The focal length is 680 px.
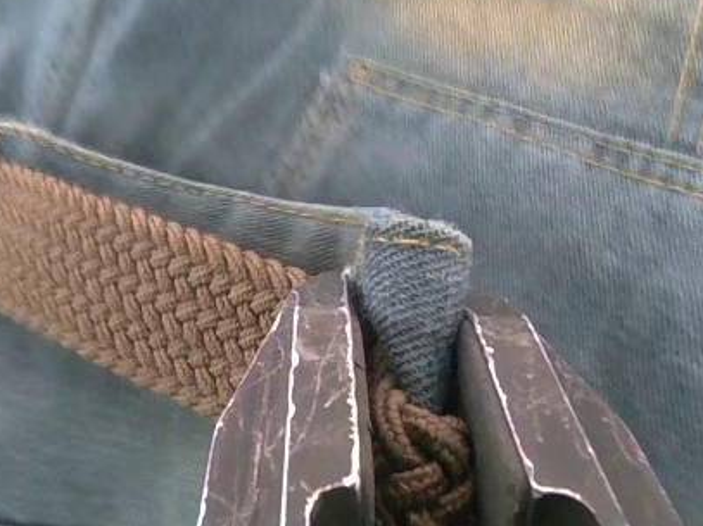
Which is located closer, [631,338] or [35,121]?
[631,338]

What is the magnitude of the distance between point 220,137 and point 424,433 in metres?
0.123

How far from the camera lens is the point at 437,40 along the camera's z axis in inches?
6.56

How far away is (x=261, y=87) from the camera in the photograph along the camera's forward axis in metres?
0.178

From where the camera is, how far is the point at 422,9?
0.171 meters

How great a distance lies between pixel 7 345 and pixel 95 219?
5.8 cm

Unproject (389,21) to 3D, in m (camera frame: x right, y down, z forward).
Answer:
(0.010, -0.063, 0.173)

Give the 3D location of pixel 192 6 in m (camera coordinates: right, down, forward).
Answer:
(-0.047, -0.076, 0.194)

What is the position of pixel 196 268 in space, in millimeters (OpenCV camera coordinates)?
(-25, 1, 112)

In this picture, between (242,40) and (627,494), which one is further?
(242,40)

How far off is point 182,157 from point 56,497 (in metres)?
0.086

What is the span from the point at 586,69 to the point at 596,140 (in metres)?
0.019

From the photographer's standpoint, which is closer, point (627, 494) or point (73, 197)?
point (627, 494)

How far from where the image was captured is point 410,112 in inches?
6.42

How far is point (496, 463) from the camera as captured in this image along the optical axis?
0.066m

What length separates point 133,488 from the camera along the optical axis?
14.2 cm

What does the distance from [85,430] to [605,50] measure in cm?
14.4

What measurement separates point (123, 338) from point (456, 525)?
2.66 inches

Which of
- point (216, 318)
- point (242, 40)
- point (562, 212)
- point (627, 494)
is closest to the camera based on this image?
point (627, 494)

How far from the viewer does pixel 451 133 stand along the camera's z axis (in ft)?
0.518

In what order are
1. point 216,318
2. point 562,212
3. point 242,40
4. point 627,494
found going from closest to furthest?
point 627,494
point 216,318
point 562,212
point 242,40

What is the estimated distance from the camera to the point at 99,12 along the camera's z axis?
20.2cm

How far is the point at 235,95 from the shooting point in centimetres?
18.0
